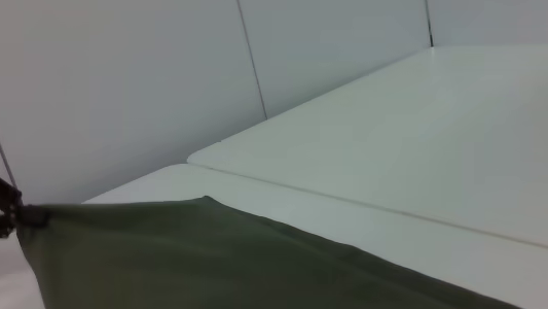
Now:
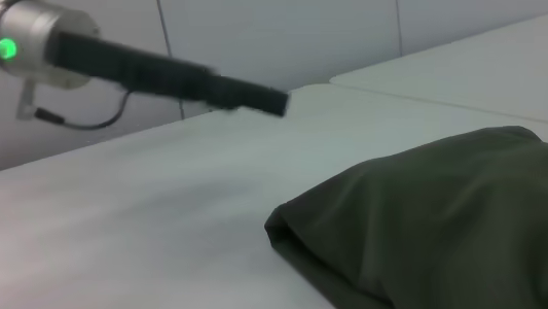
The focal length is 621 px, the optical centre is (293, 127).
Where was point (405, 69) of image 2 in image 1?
[265, 137]
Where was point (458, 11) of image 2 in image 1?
[317, 65]
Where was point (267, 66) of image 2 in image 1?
[119, 150]
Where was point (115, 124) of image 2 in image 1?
out of view
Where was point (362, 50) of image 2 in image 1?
[222, 118]
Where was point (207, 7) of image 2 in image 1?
[39, 99]
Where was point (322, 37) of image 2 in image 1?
[176, 111]
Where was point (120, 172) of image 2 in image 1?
out of view
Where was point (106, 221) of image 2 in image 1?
out of view
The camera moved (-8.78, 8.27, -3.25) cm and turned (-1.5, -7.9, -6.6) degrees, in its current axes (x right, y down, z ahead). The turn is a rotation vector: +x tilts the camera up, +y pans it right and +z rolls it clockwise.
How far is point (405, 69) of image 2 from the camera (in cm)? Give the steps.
In image 1: (265, 137)
Lens distortion: small
With the camera's turn undone = (265, 137) rotated by (1.5, 7.9, 6.6) degrees = (351, 122)
Parallax in x = 351 - 405 = -54 px
Pixels from centre = 351 - 293 = 58 px
Depth = (focal length × move right - pixels from centre × move ahead) / parallax = (621 × (-8.78) - 58 × (-3.25)) / (-54) = (-5452.38 - (-188.5)) / (-54) = -5263.88 / (-54) = 97.5 cm
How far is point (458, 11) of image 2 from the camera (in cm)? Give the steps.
In image 1: (317, 65)
Lens distortion: small
With the camera's turn undone = (317, 65) rotated by (1.5, 7.9, 6.6) degrees = (412, 56)
Parallax in x = 412 - 458 = -46 px
Pixels from centre = 412 - 293 = 119 px
Depth = (focal length × move right - pixels from centre × move ahead) / parallax = (621 × (-8.78) - 119 × (-3.25)) / (-46) = (-5452.38 - (-386.75)) / (-46) = -5065.63 / (-46) = 110.1 cm
